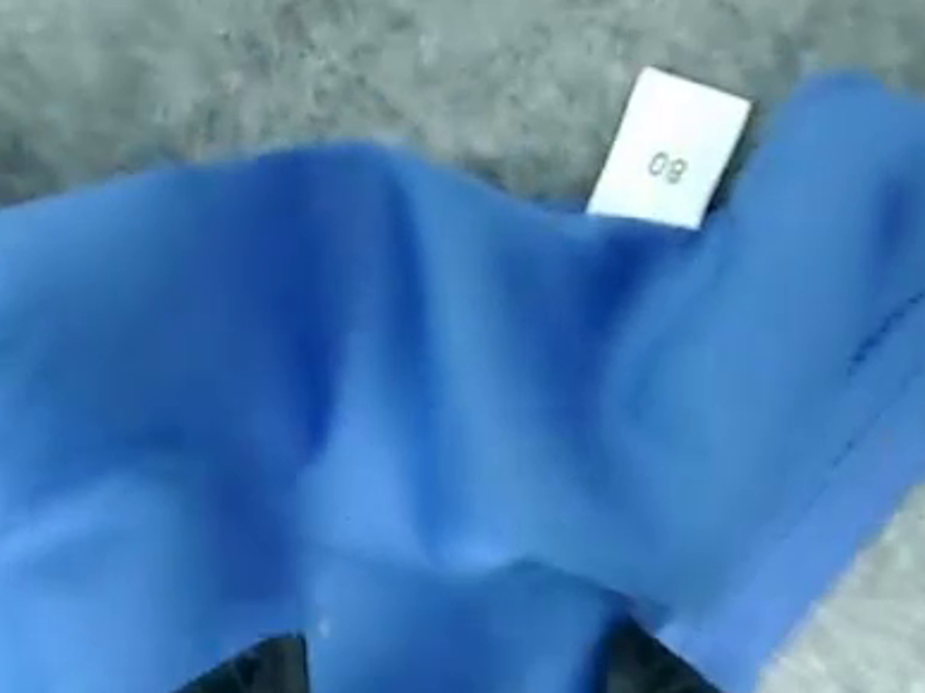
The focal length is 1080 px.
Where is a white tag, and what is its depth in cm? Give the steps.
Pixel: (665, 151)
Edges: (615, 136), (722, 177)
Size in the image = sqrt((722 - 615)^2 + (177 - 136)^2) = 115 px
True size: about 1.4 cm
Distance from the camera = focal length * true size / size in the image = 1080 * 1.4 / 115 = 13.1 cm
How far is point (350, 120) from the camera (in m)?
0.126
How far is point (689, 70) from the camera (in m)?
0.123
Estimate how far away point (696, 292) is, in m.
0.123
